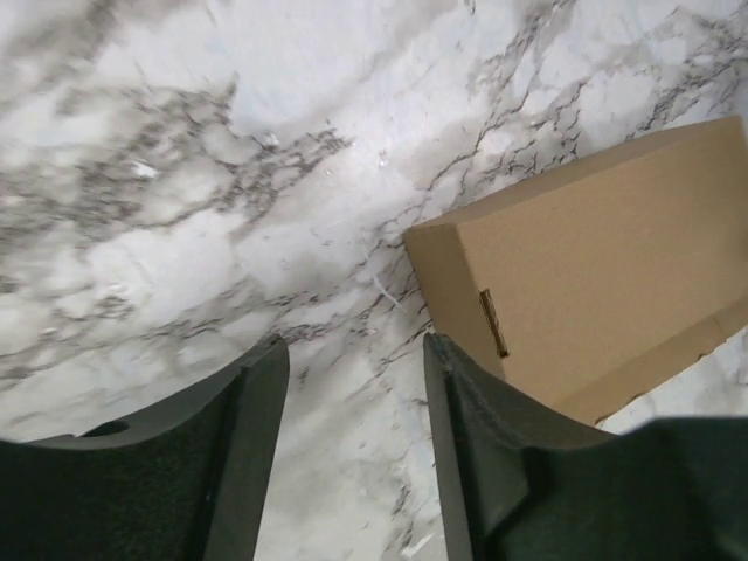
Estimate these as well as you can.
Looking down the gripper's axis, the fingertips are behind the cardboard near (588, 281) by 0.051 metres.
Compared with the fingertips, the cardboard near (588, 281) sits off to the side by 0.102 metres to the right.
